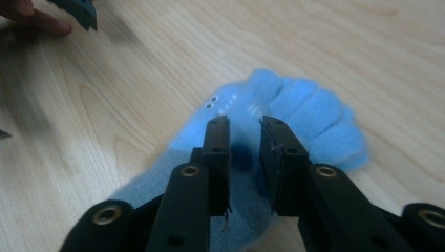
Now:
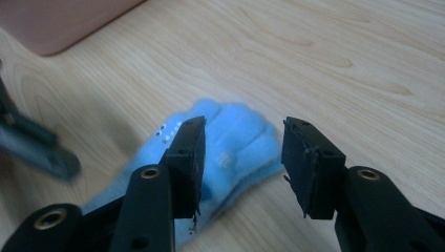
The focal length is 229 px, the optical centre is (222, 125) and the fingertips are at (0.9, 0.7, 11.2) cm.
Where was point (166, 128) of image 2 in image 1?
[218, 100]
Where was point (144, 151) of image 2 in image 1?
[192, 127]
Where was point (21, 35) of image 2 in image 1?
out of view
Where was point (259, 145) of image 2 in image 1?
[338, 134]
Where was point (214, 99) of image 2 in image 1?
[274, 71]
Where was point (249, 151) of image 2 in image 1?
[325, 140]
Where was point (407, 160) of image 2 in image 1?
out of view
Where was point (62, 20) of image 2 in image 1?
out of view
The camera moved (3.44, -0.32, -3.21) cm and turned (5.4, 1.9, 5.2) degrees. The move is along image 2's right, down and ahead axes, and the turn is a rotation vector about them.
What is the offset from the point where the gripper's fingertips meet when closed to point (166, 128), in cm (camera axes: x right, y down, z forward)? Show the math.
Same point in image 1: (218, 100)
Lens distortion: small
With the camera's turn undone = (218, 100) rotated by (-5.4, -1.9, -5.2) degrees = (209, 122)
Shift in x = 209 - 166 = 43 px
Pixels from centre = 209 - 222 = -13 px
Depth = (focal length · move right - pixels from centre · move ahead) / shift = (229 · 3.44 - (-13) · (-3.21)) / 43 = (787.76 - 41.73) / 43 = 746.03 / 43 = 17.3 cm
Right of the camera = (x - centre x) · depth / focal length = (166 - 222) · 17.3 / 229 = -4.2 cm
Down from the camera = (y - centre y) · depth / focal length = (128 - 125) · 17.3 / 229 = 0.2 cm
Offset = (right, down, depth) - fingertips = (-4.2, 0.2, 17.3) - (0.9, 0.7, 11.2) = (-5.1, -0.5, 6.1) cm
Is that point where the fingertips would close? no
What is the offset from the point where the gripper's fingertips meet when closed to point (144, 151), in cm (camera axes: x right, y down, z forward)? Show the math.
Same point in image 1: (192, 127)
Lens distortion: small
With the camera's turn undone = (192, 127) rotated by (-5.4, -1.9, -5.2) degrees = (185, 152)
Shift in x = 185 - 144 = 41 px
Pixels from centre = 185 - 222 = -37 px
Depth = (focal length · move right - pixels from centre · move ahead) / shift = (229 · 3.44 - (-37) · (-3.21)) / 41 = (787.76 - 118.77) / 41 = 668.99 / 41 = 16.3 cm
Right of the camera = (x - centre x) · depth / focal length = (144 - 222) · 16.3 / 229 = -5.6 cm
Down from the camera = (y - centre y) · depth / focal length = (151 - 125) · 16.3 / 229 = 1.9 cm
Offset = (right, down, depth) - fingertips = (-5.6, 1.9, 16.3) - (0.9, 0.7, 11.2) = (-6.5, 1.2, 5.1) cm
Is that point where the fingertips would close? no
